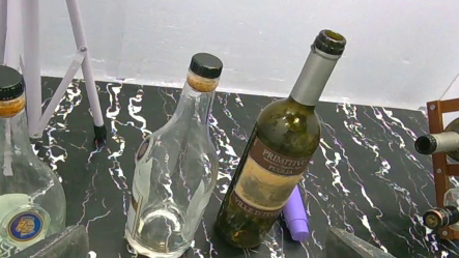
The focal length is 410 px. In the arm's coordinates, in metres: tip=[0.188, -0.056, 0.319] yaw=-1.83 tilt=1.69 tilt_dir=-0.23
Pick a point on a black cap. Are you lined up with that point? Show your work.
Black cap: at (1, 83)
Going straight down, the gripper lands: below the picture
Gap right in the picture ≈ -0.128 m
Gap up in the picture ≈ 0.146 m
Picture right, in the arm's axes = (cos(yaw), sin(yaw)) = (cos(-1.83), sin(-1.83)) = (-0.256, -0.967)
Picture up, in the arm's axes = (-sin(yaw), cos(yaw)) = (0.967, -0.256)
Move = gap right × picture right + gap up × picture up = -0.128 × (-0.256, -0.967) + 0.146 × (0.967, -0.256) = (0.174, 0.086) m
Goal = tip + move = (0.188, -0.056) + (0.174, 0.086) = (0.362, 0.030) m
Length of the move = √(0.174² + 0.086²) = 0.194 m
Lined up (within 0.02 m)? 0.194 ≥ 0.02, so no
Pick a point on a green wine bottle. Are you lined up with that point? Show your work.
Green wine bottle: at (284, 140)
Going straight down, the gripper lands: below the picture
Gap right in the picture ≈ 0.113 m
Gap up in the picture ≈ 0.248 m
Picture right, in the arm's axes = (cos(yaw), sin(yaw)) = (cos(-1.83), sin(-1.83)) = (-0.256, -0.967)
Picture up, in the arm's axes = (-sin(yaw), cos(yaw)) = (0.967, -0.256)
Move = gap right × picture right + gap up × picture up = 0.113 × (-0.256, -0.967) + 0.248 × (0.967, -0.256) = (0.211, -0.173) m
Goal = tip + move = (0.188, -0.056) + (0.211, -0.173) = (0.399, -0.229) m
Length of the move = √(0.211² + (-0.173)²) = 0.273 m
Lined up (within 0.02 m)? 0.273 ≥ 0.02, so no
